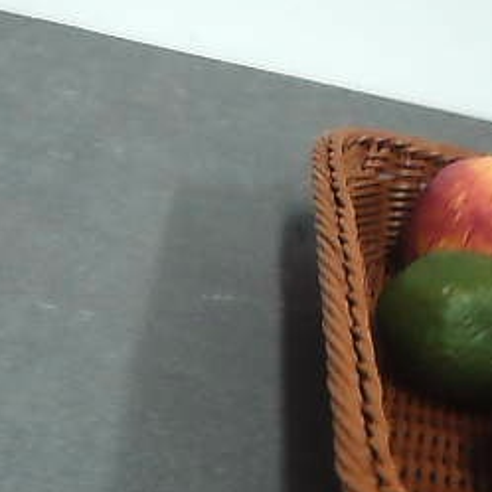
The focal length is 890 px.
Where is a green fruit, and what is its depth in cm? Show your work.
Pixel: (471, 325)
Edge pixels: (485, 255), (485, 402)
Span in pixels = 402 - 255 = 147 px
Actual span ~ 5.4 cm
Distance = focal length * actual span / span in pixels = 890 * 5.4 / 147 = 32.7 cm
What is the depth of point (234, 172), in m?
0.53
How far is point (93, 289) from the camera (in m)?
0.39
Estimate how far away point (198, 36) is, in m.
0.70
